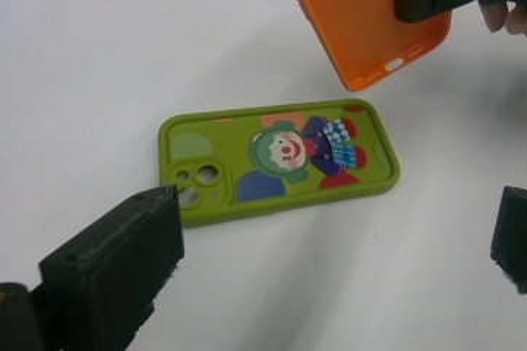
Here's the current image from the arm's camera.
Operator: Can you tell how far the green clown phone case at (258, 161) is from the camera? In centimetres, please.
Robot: The camera is 20.3cm from the green clown phone case at (258, 161).
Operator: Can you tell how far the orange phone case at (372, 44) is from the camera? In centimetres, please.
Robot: 19.6cm from the camera.
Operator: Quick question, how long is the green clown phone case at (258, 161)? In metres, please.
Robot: Roughly 0.150m.
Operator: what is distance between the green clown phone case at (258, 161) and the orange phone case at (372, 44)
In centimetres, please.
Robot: Roughly 10.2cm.
